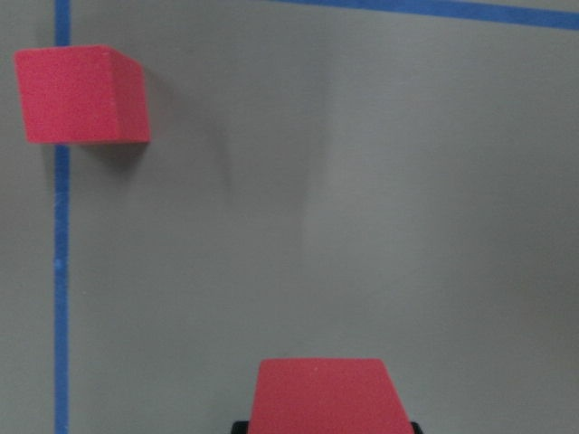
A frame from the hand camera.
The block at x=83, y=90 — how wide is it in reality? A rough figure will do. Best guess: 7 cm.
